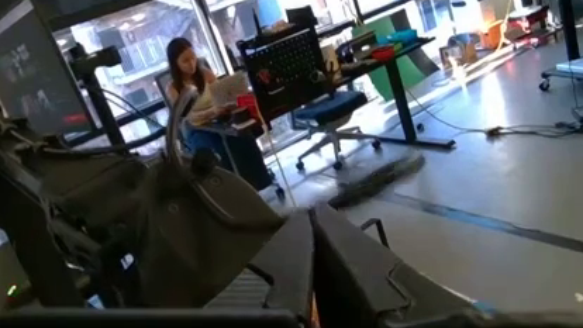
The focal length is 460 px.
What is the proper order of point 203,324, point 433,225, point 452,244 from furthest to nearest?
point 433,225, point 452,244, point 203,324

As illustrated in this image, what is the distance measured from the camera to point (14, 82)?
1200 millimetres

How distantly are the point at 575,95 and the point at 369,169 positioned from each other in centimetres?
165.2

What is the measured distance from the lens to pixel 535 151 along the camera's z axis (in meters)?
2.910

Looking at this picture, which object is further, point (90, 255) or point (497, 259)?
point (497, 259)

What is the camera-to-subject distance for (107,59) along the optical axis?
53.58 inches

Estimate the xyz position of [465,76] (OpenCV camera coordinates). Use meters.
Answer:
(1.776, -0.900, 4.733)

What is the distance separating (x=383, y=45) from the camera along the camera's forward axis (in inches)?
125.68

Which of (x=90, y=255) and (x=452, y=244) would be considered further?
(x=452, y=244)

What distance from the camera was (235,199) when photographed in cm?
24.2

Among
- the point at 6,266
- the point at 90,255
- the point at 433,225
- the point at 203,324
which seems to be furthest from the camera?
the point at 433,225

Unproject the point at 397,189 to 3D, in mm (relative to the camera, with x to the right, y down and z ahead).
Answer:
(691, 163, 3039)

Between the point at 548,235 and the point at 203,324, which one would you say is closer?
the point at 203,324

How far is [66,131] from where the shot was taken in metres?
1.116

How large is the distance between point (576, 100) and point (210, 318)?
3.980m

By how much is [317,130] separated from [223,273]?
135.52 inches

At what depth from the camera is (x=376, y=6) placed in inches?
180.82

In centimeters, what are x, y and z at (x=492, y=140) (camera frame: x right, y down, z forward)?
(140.3, -17.1, 326.7)

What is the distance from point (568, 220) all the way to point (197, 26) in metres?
2.975

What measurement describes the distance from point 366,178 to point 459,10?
290.3 centimetres

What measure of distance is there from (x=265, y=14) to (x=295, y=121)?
3.516 feet

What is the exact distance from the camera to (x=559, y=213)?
2251 mm

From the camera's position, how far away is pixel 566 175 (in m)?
2.540
